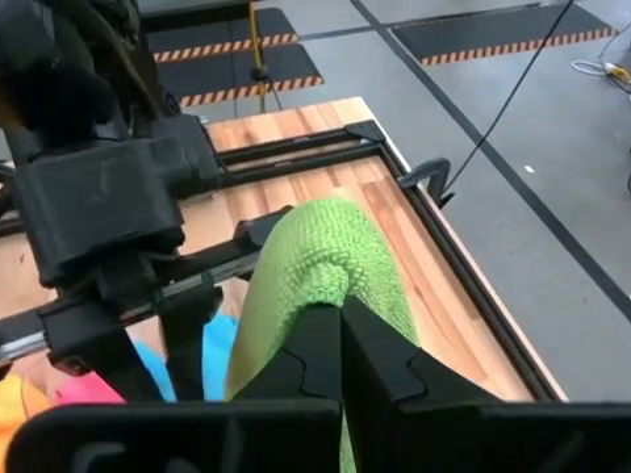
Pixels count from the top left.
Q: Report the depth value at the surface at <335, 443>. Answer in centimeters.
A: 3.6 centimeters
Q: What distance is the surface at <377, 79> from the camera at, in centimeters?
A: 247.2 centimeters
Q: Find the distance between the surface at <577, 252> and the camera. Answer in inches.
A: 68.3 inches
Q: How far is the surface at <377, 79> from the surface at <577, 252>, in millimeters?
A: 1407 millimeters
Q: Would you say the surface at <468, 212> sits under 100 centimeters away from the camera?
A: No
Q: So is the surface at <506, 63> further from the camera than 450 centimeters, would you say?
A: No
